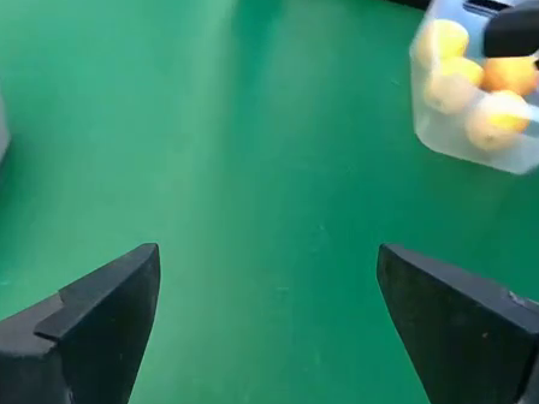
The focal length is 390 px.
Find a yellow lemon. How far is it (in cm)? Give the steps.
Location: (499, 118)
Opposite edges: (475, 146), (519, 96)
Apparent size = √((519 − 475)² + (146 − 96)²) = 67 px
Actual size ≈ 5.7 cm
Distance = focal length × actual size / apparent size = 390 × 5.7 / 67 = 33.2 cm
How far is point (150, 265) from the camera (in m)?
0.097
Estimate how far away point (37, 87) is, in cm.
34.2
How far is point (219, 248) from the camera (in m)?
0.293
